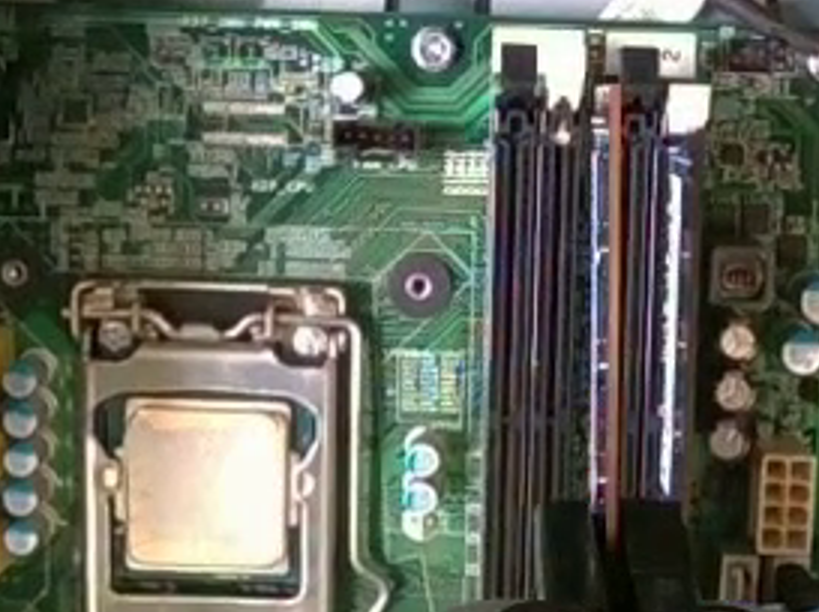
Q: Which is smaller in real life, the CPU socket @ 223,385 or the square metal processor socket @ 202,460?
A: the square metal processor socket
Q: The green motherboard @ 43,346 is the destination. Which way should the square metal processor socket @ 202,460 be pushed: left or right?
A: left
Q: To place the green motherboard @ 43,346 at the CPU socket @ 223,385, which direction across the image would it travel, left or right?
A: right
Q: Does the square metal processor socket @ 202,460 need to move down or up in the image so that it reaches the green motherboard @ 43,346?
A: up
